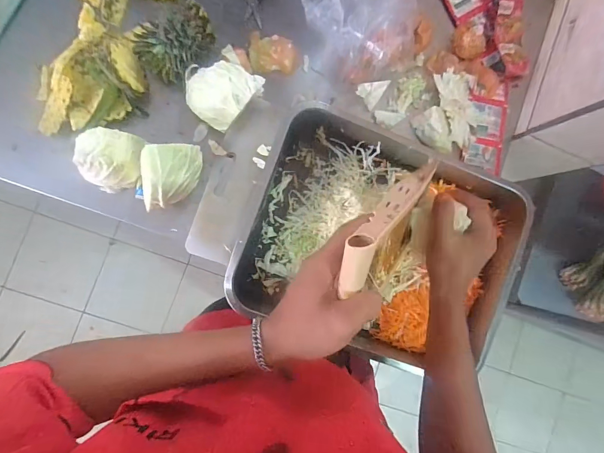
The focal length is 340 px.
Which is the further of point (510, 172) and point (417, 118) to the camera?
point (510, 172)

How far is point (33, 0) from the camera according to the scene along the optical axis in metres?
0.54

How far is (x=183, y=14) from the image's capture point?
51.0 centimetres

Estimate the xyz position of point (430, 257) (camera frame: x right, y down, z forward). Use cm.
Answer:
(15.9, 3.9, 41.9)

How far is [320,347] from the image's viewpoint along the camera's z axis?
0.28m

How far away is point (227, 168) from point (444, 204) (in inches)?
13.71

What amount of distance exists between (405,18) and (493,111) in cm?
24.6

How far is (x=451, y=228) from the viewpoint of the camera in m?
0.40

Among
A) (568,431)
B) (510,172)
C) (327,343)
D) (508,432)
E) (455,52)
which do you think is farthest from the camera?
(508,432)

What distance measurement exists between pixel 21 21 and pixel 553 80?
889 millimetres

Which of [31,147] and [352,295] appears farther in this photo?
[31,147]

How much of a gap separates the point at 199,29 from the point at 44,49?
0.27 metres

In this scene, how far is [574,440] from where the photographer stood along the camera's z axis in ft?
5.22

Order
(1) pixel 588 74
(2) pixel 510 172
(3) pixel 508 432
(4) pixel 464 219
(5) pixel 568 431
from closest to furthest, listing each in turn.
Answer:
(4) pixel 464 219, (1) pixel 588 74, (2) pixel 510 172, (5) pixel 568 431, (3) pixel 508 432

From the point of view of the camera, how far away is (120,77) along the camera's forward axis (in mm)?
512

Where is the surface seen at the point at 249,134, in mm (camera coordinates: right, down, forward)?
(-89, -155, 572)

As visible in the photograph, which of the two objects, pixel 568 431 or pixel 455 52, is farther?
pixel 568 431

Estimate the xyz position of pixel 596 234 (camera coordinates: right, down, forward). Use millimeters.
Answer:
(801, 22, 925)

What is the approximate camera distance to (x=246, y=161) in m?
0.58

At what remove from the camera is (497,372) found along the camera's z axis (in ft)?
5.64

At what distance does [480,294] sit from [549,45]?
480 millimetres

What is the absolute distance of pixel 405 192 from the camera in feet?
1.19

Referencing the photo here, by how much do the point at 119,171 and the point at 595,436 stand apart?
85.51 inches
